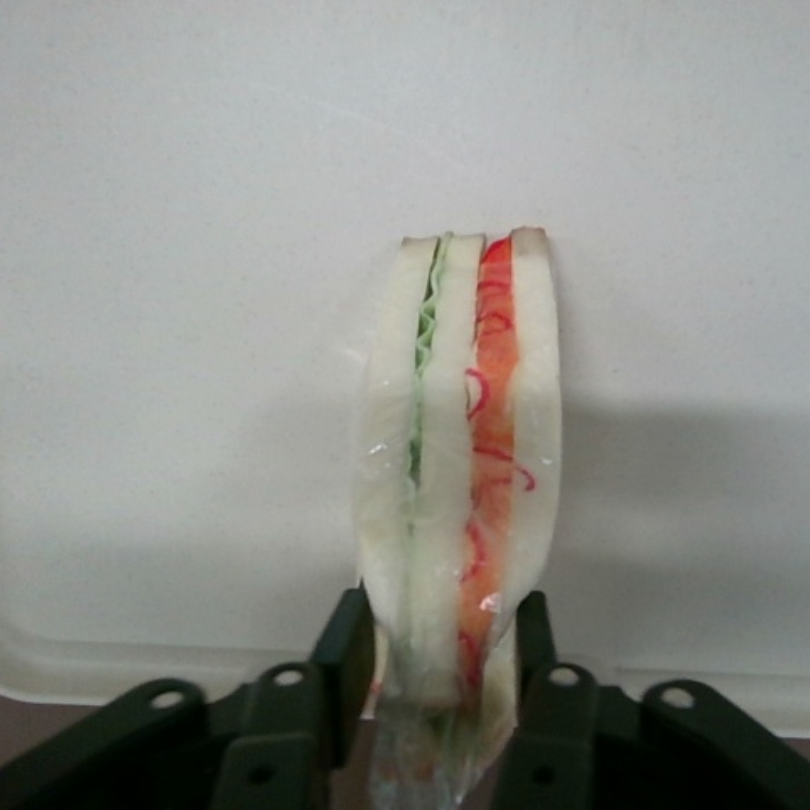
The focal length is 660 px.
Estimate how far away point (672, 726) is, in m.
0.102
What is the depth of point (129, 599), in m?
0.233
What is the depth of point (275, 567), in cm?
23.1
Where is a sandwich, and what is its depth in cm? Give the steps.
Location: (459, 439)
Opposite edges: (353, 518), (556, 518)
Size in the image = 556 - 353 = 203 px
Physical size: about 4.7 cm
Depth = focal length * physical size / size in the image = 660 * 4.7 / 203 = 15.3 cm
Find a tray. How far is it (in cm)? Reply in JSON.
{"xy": [795, 252], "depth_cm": 21.0}
